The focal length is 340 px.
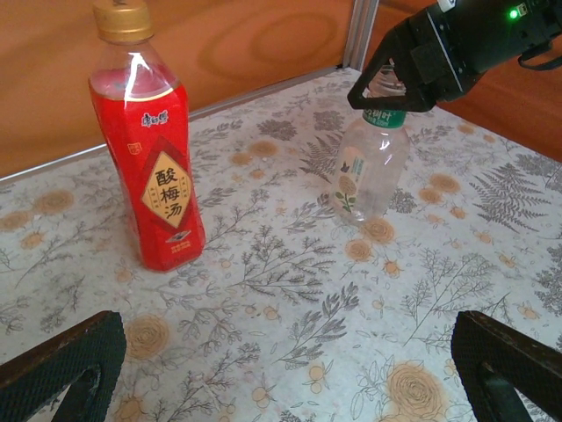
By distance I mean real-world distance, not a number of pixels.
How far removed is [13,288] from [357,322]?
0.304 m

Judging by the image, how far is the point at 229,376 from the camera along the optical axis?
0.858 ft

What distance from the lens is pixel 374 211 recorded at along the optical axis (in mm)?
385

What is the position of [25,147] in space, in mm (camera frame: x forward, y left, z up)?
(427, 322, 79)

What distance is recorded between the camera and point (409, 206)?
422mm

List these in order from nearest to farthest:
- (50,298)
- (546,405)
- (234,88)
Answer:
(546,405) < (50,298) < (234,88)

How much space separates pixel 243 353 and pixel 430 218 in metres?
0.270

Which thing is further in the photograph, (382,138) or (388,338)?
(382,138)

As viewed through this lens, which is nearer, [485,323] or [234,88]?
[485,323]

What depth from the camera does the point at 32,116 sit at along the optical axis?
0.413 meters

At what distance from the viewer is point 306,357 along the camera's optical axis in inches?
10.91

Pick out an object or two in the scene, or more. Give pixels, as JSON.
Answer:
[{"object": "clear bottle", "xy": [373, 167]}]

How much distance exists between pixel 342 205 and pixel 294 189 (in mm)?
72

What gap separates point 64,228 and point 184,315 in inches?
6.62

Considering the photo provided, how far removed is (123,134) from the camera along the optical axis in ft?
0.706

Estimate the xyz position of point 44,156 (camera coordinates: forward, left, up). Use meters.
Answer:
(0.448, 0.313, 0.071)

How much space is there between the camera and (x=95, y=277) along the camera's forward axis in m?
0.313

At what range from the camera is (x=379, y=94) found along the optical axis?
0.986 feet
